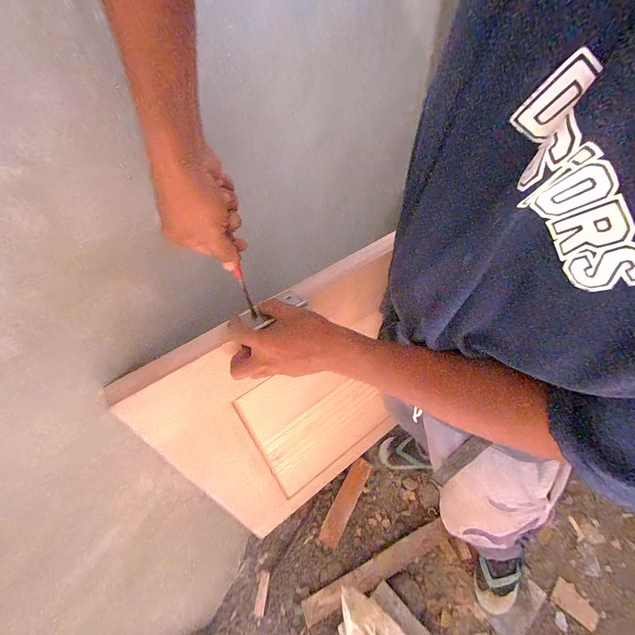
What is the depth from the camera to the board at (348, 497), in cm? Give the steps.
Opposite edges: (365, 459), (324, 546)
True span parallel to the image plane ≈ 31.7 cm
Span in the image = √((365 - 324)² + (546 - 459)²) = 96 px
Focal length ≈ 320 px
Distance from the camera = focal length · true span / span in the image = 320 · 31.7 / 96 = 105.7 cm
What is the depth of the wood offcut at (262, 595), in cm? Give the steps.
Opposite edges: (266, 570), (257, 620)
True span parallel to the image plane ≈ 15.1 cm
Span in the image = √((266 - 257)² + (620 - 570)²) = 51 px
Distance from the camera = focal length · true span / span in the image = 320 · 15.1 / 51 = 94.7 cm
